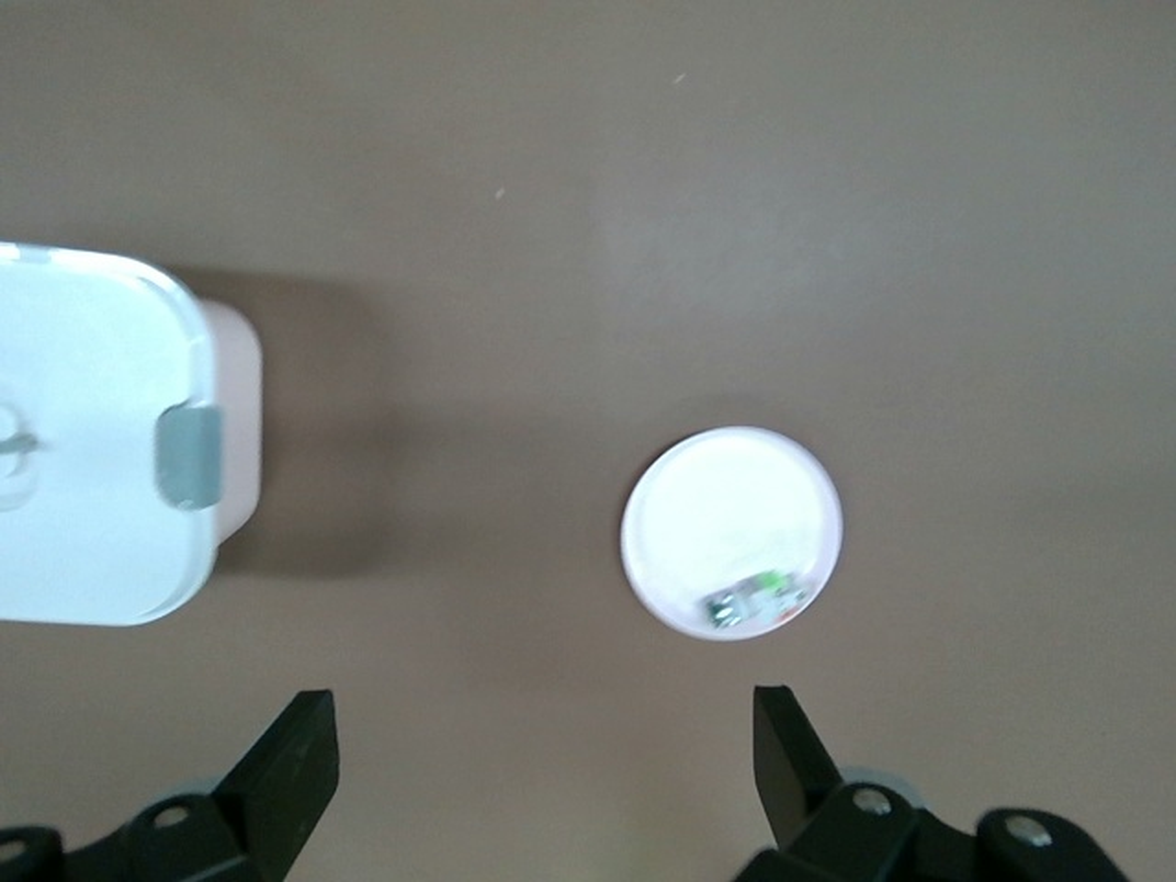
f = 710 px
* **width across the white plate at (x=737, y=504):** 7.4 inches
